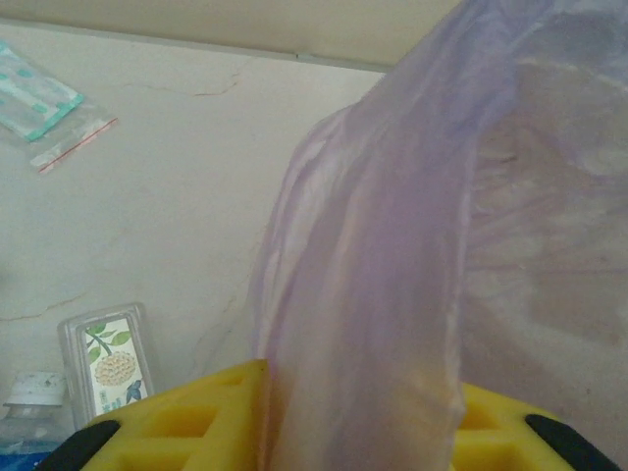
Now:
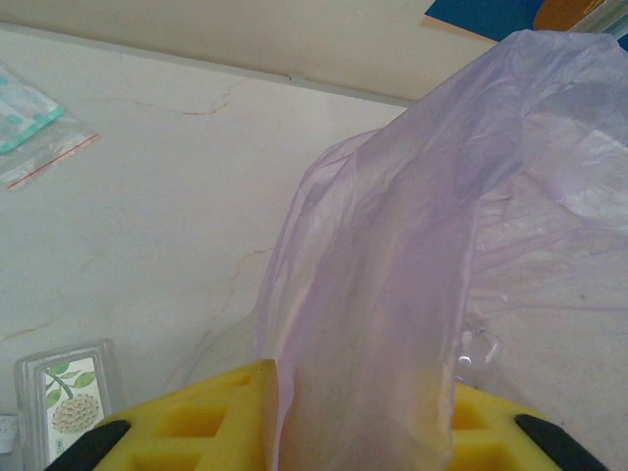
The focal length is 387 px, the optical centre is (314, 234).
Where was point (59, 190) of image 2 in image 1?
[85, 172]
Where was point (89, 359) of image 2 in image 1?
[124, 320]
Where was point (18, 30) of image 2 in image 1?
[36, 26]
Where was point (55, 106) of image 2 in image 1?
[75, 94]
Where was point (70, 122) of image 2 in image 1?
[90, 108]
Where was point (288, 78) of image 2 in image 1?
[295, 56]
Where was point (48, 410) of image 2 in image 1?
[91, 365]
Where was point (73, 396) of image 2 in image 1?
[111, 353]
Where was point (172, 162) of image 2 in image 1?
[187, 141]
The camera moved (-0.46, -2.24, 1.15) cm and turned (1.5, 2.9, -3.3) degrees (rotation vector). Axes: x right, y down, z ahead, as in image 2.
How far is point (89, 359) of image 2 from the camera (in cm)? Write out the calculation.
In image 1: (124, 320)
Lens distortion: small
With the camera's turn undone = (124, 320) rotated by (-1.5, -2.9, 3.3) degrees = (93, 321)
Parallax in y = 321 - 359 = -38 px
Pixels from centre = 321 - 234 = 87 px
Depth = (focal length * move down - pixels from centre * move ahead) / parallax = (387 * (-2.24) - 87 * 1.15) / (-38) = (-866.88 - 100.05) / (-38) = -966.93 / (-38) = 25.4 cm
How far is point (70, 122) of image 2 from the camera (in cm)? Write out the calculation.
In image 1: (90, 108)
Lens distortion: small
With the camera's turn undone = (90, 108) rotated by (-1.5, -2.9, 3.3) degrees = (73, 102)
Parallax in y = 102 - 122 = -20 px
Pixels from centre = 102 - 234 = -132 px
Depth = (focal length * move down - pixels from centre * move ahead) / parallax = (387 * (-2.24) - (-132) * 1.15) / (-20) = (-866.88 - (-151.8)) / (-20) = -715.08 / (-20) = 35.8 cm
